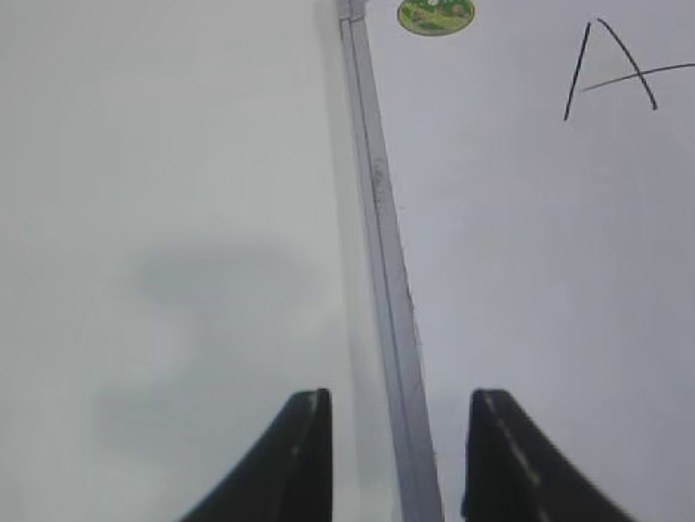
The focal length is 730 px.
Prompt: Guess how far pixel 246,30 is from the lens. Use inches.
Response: roughly 20.9 inches

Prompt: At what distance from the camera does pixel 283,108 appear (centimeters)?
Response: roughly 47.5 centimeters

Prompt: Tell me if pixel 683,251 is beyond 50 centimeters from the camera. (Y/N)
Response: N

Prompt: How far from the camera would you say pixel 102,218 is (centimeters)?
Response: roughly 43.1 centimeters

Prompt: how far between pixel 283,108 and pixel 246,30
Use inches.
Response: roughly 3.7 inches

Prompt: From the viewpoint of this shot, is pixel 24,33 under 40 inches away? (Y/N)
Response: Y

